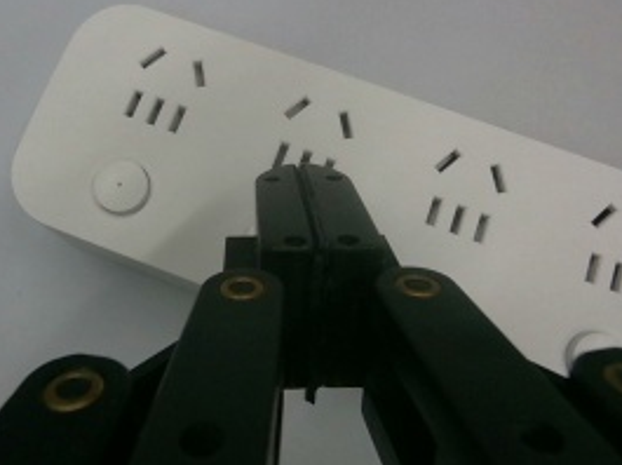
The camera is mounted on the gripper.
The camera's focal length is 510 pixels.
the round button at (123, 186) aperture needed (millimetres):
14
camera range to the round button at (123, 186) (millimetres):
132
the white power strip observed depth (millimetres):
130
